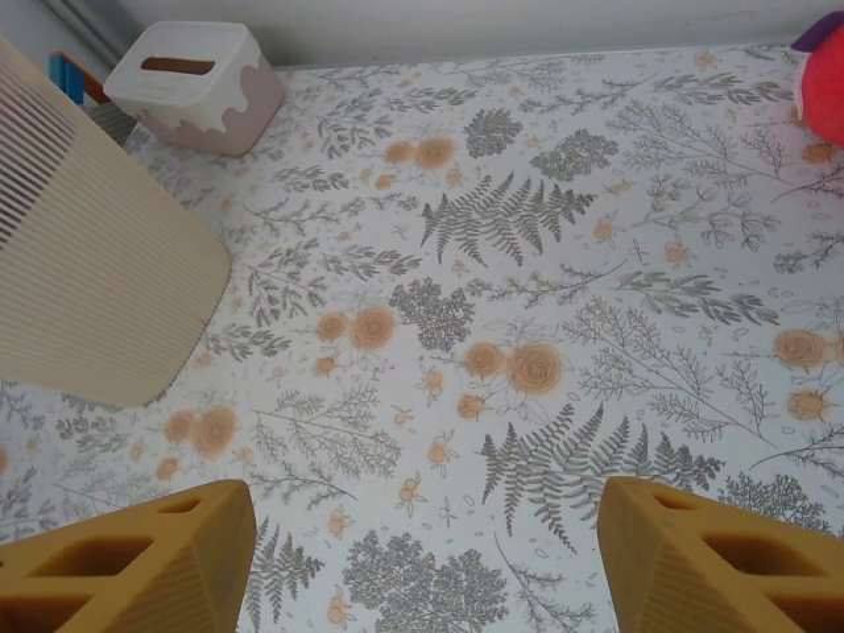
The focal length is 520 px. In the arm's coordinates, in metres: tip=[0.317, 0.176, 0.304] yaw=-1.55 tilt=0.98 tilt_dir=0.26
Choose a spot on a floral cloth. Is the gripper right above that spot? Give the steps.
Floral cloth: pixel (529, 280)
Going straight down, the gripper lands at: (573, 562)
Offset right in the image ≈ -0.009 m
Offset up in the image ≈ 0.211 m
Image right, in the arm's axes = (cos(yaw), sin(yaw)) = (cos(-1.55), sin(-1.55)) = (0.021, -1.000)
Image up, in the arm's axes = (-sin(yaw), cos(yaw)) = (1.000, 0.021)
Move = offset right * image right + offset up * image up = -0.009 * (0.021, -1.000) + 0.211 * (1.000, 0.021) = (0.211, 0.013) m
New position = tip + move = (0.317, 0.176) + (0.211, 0.013) = (0.528, 0.189) m
Distance to move = sqrt(0.211^2 + 0.013^2) = 0.211 m
Lined up (within 0.02 m)? 0.211 >= 0.02, so no
